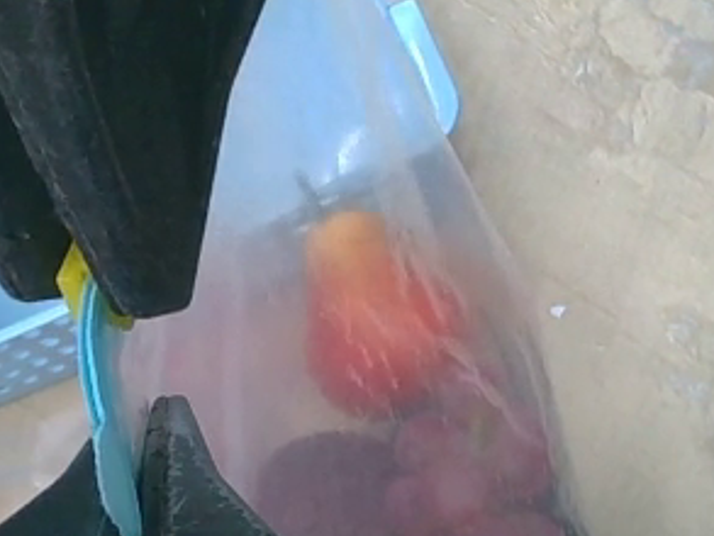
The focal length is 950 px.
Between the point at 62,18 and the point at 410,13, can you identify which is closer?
the point at 62,18

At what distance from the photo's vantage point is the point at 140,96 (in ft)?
0.31

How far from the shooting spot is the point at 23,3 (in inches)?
3.16

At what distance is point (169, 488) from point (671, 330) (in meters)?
0.32

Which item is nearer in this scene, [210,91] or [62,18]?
[62,18]

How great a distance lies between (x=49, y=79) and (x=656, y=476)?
334 mm

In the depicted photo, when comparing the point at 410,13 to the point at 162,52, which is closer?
the point at 162,52

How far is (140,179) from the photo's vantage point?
9.9 cm

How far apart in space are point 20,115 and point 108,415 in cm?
3.7

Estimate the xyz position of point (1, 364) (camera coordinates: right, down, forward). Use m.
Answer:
(-0.151, 0.041, 0.387)

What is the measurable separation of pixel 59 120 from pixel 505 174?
1.157 feet

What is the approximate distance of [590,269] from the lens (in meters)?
0.41

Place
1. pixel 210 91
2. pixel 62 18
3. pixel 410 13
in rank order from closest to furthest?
pixel 62 18 → pixel 210 91 → pixel 410 13

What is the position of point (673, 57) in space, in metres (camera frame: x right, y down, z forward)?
(0.133, -0.090, 0.429)

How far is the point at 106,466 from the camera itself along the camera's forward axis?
101mm

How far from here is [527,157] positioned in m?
0.43

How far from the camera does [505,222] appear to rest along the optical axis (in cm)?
42.2

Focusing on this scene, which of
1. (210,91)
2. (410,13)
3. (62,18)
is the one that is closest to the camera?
(62,18)

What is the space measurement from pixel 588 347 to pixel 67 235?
1.028ft

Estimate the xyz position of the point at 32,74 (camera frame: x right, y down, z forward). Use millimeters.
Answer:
(-31, -18, 86)

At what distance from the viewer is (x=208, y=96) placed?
0.349ft

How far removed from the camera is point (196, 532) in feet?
0.29
